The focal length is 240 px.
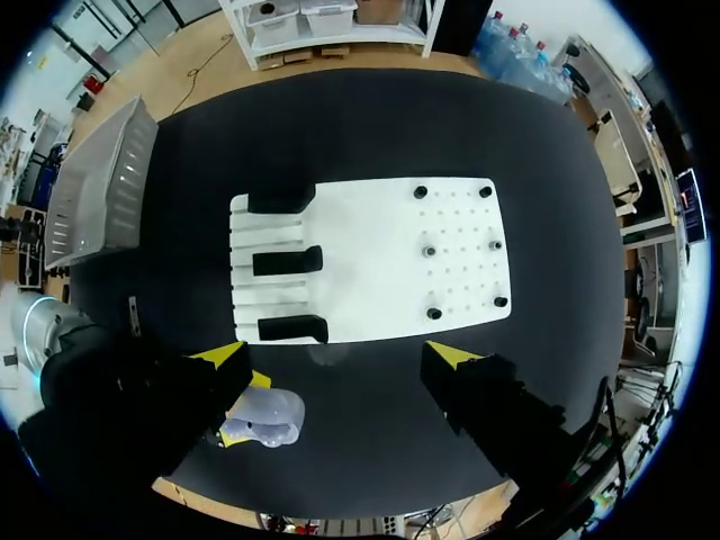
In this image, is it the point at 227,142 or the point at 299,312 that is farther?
the point at 227,142

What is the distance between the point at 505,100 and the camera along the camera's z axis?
0.791 feet

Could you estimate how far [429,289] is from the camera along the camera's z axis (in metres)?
0.220

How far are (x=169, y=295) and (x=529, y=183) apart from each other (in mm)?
476

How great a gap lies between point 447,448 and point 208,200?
16.47 inches

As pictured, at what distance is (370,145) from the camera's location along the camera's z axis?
237mm

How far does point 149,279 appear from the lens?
0.233 meters

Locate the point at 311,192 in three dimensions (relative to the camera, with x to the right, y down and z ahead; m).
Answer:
(-0.029, -0.059, 0.193)

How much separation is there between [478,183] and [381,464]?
0.351 meters

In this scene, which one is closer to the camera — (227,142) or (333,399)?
(333,399)

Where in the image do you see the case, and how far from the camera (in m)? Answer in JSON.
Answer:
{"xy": [266, 420], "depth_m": 0.092}

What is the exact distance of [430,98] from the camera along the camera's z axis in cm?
24.2

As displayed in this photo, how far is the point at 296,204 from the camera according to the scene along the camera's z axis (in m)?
0.204

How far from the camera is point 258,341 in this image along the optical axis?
8.66 inches

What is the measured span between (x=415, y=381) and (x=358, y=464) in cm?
13.4

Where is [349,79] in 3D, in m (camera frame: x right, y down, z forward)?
(0.005, -0.244, 0.248)

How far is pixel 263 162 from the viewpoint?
0.784 feet
